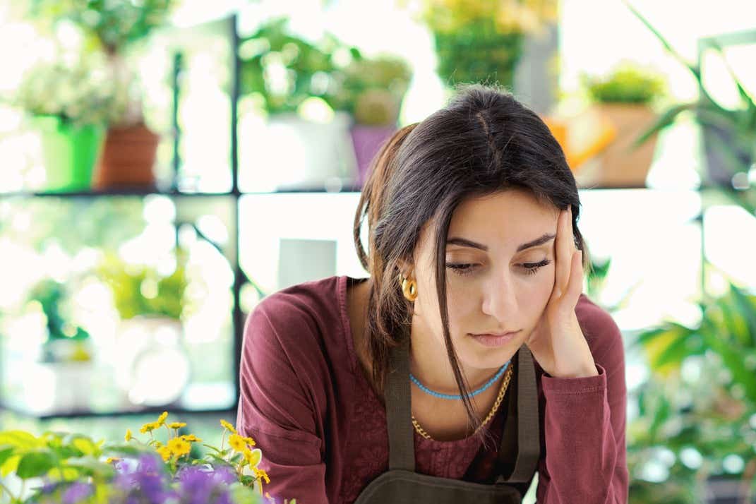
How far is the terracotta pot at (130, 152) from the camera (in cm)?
386.5
